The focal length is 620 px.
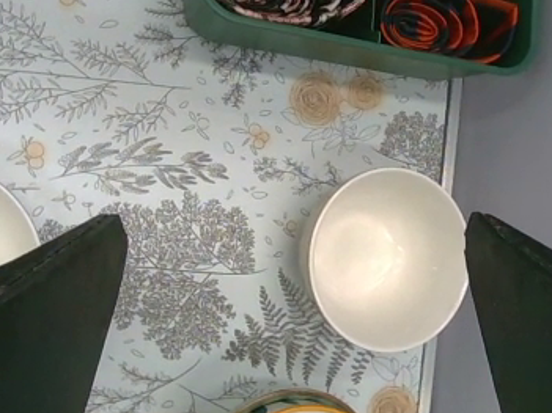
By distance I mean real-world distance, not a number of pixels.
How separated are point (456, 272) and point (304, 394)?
13.0 centimetres

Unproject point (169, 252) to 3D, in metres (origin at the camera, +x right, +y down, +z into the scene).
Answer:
(-0.069, 0.029, 0.410)

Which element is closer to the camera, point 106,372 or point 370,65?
point 106,372

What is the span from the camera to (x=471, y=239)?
0.144 meters

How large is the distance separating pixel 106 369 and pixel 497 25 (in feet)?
1.131

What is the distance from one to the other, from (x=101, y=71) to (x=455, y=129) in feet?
0.925

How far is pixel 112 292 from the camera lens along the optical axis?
0.142m

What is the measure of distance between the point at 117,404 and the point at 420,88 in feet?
1.015

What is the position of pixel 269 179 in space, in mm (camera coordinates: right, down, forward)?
(-4, -19, 432)

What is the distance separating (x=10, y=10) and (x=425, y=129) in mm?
303

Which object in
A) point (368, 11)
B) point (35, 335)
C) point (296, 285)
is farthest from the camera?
point (296, 285)

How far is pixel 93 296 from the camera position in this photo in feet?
0.426

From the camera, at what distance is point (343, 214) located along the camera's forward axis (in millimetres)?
450

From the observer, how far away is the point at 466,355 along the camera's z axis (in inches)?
19.27

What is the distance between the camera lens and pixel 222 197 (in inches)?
16.57

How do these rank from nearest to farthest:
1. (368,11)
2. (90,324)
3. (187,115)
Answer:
(90,324), (368,11), (187,115)

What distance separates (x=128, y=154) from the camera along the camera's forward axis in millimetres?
399

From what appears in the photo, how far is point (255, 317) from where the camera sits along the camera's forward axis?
1.413 ft

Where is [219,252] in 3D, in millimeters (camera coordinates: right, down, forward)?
(-38, 30, 421)

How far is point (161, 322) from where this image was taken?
1.343 ft

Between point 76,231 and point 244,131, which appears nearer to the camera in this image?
point 76,231

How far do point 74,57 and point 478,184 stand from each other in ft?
1.052
